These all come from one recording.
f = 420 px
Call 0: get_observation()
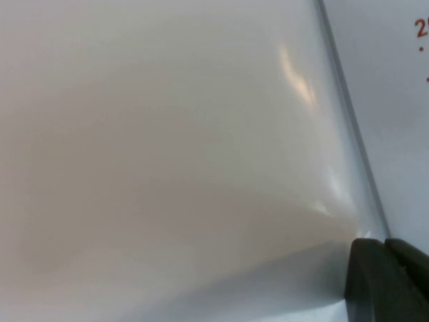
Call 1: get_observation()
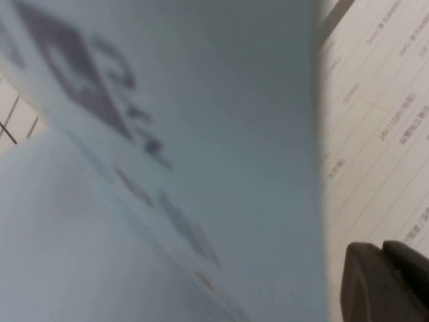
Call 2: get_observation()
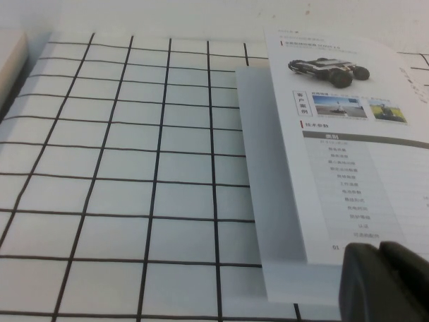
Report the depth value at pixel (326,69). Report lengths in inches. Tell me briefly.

Depth: 15.0 in.

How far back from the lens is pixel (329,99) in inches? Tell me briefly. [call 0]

Roughly 4.5 in from the viewpoint.

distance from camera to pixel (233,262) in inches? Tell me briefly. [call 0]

4.3 in.

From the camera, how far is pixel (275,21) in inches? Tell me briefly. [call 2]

Its depth is about 22.0 in.

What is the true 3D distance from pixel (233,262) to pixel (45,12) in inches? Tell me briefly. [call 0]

Just about 2.9 in.

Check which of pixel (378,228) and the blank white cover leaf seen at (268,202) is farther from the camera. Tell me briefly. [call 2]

The blank white cover leaf seen at (268,202) is further away.

